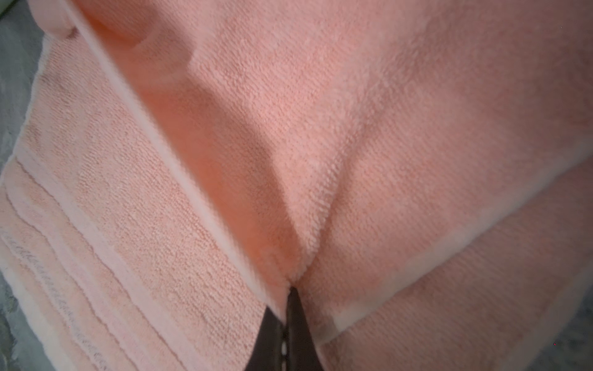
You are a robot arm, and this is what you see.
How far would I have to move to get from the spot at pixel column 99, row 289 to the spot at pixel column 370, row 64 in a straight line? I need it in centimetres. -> 18.2 cm
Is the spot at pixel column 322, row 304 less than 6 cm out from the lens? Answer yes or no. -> no
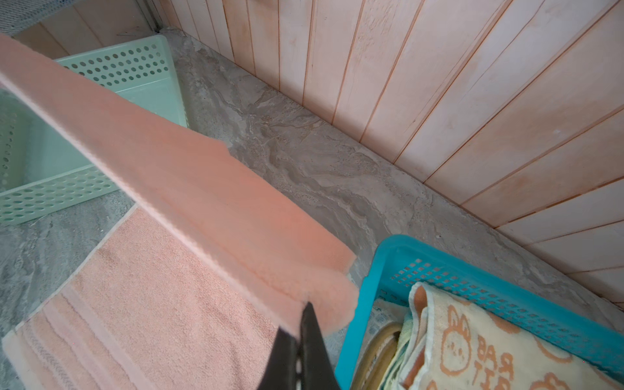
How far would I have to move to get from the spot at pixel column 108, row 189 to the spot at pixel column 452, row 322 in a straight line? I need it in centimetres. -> 53.8 cm
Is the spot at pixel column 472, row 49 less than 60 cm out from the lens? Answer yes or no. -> yes
